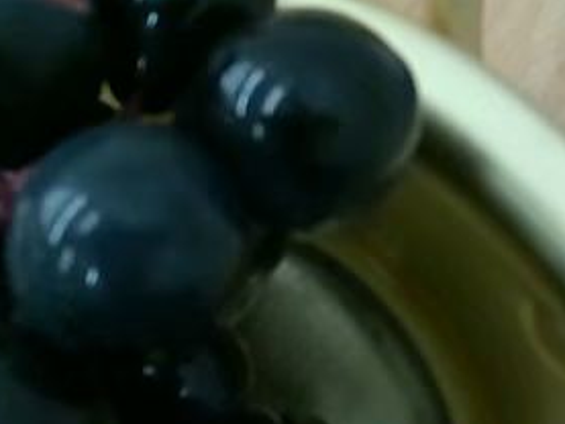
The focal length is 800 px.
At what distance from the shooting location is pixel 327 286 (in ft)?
0.498

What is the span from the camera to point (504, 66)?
0.532ft

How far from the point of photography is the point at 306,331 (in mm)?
152

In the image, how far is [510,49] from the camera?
0.533ft

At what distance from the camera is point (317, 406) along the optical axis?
150 mm

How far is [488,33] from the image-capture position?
0.163 meters
